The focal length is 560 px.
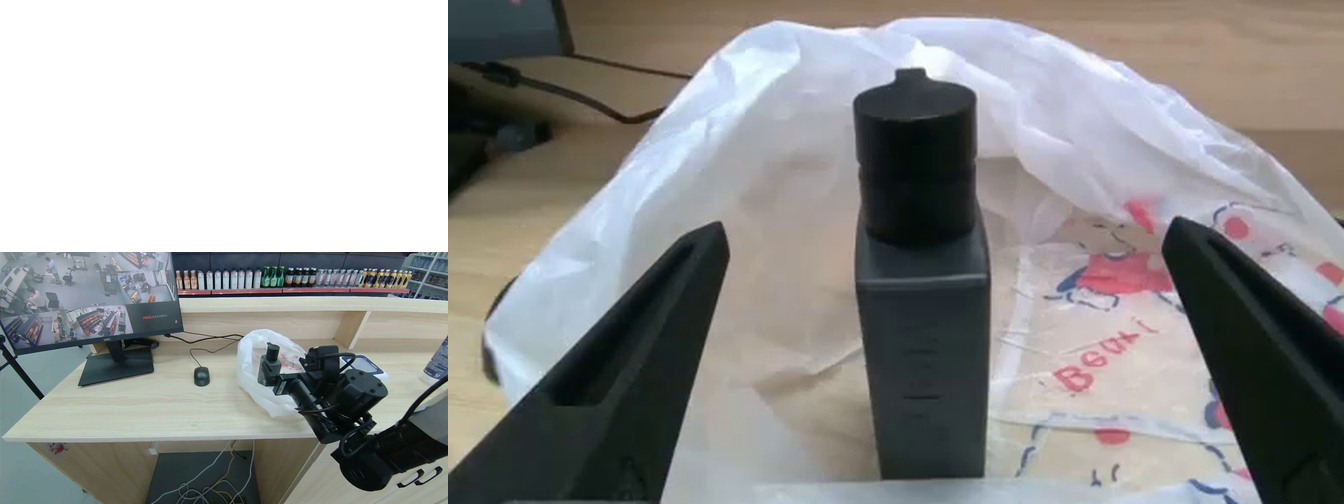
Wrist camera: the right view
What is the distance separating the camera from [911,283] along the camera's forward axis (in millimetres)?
136

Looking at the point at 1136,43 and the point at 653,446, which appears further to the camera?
the point at 1136,43

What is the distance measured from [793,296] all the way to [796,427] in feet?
0.185

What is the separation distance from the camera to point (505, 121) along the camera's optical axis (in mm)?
521

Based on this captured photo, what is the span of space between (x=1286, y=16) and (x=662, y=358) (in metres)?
0.508

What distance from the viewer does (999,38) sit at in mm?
281

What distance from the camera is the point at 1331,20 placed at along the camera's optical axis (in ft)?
1.362

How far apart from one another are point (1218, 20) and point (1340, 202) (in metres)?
0.167

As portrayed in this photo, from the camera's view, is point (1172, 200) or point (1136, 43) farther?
point (1136, 43)

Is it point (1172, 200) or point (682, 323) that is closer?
point (682, 323)

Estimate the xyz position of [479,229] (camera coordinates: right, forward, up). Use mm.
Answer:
(-293, 397, 15)

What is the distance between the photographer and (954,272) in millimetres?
137

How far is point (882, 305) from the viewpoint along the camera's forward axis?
0.138 m

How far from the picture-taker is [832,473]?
0.211 metres

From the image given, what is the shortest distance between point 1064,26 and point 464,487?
0.474 meters

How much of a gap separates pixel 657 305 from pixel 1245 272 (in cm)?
10.5

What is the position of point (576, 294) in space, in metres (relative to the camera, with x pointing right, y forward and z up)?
(-0.074, 0.130, -0.010)

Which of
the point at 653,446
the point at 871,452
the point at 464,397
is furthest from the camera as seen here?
the point at 464,397

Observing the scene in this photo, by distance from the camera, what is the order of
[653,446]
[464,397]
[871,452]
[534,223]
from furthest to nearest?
[534,223] → [464,397] → [871,452] → [653,446]

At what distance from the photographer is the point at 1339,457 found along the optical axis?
6.9 centimetres

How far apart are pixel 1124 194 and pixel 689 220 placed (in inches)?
9.19

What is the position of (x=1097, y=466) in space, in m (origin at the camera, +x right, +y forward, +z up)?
(0.077, 0.211, -0.083)

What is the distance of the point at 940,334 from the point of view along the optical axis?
144mm
